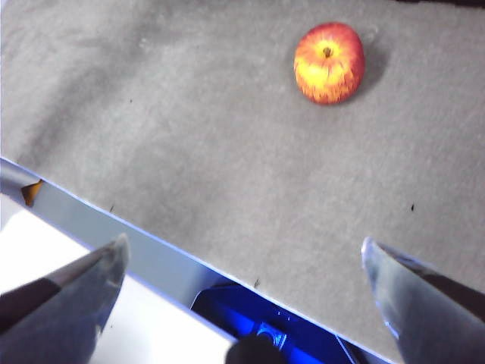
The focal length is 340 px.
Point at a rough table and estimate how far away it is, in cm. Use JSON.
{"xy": [190, 136], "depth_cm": 42.9}
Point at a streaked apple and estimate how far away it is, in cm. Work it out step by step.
Location: (330, 62)
Endpoints: (321, 24), (336, 102)
Span in pixels = √((336 - 321)² + (102 - 24)²) = 79 px
True span ≈ 7.5 cm
Distance from the camera = focal length · true span / span in pixels = 340 · 7.5 / 79 = 32.3 cm
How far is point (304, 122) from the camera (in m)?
0.379
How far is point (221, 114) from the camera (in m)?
0.423
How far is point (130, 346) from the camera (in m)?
0.363
